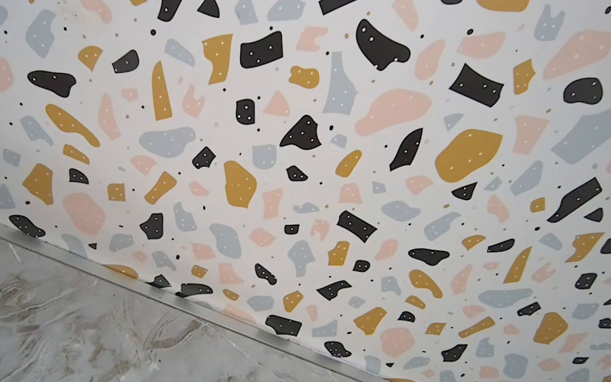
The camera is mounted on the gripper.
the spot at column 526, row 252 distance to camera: 56.4cm.
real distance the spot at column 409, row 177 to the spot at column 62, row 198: 42.4cm.
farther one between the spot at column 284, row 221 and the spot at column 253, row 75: The spot at column 284, row 221.
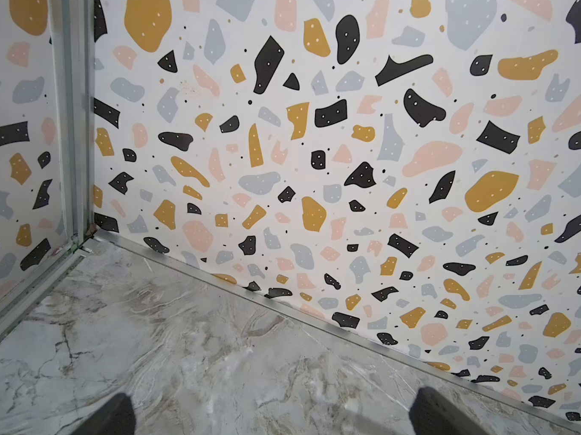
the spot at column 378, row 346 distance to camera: 58.5cm.
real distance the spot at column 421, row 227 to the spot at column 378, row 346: 26.3cm.
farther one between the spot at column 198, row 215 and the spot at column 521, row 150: The spot at column 198, row 215.
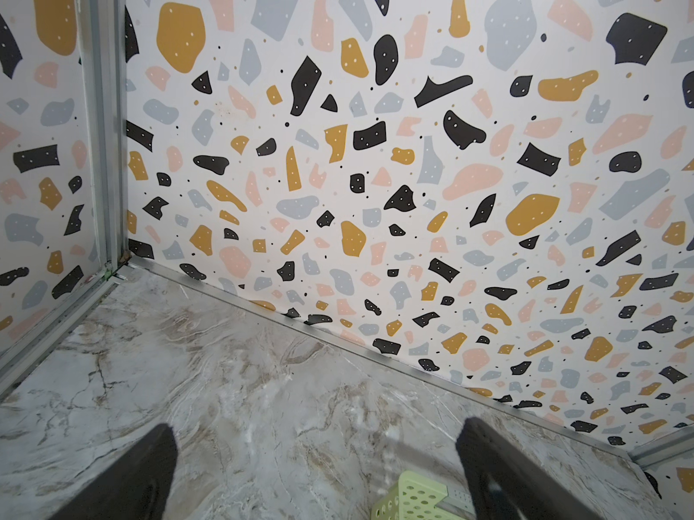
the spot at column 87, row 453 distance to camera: 27.0cm.
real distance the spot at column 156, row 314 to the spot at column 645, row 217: 70.4cm.
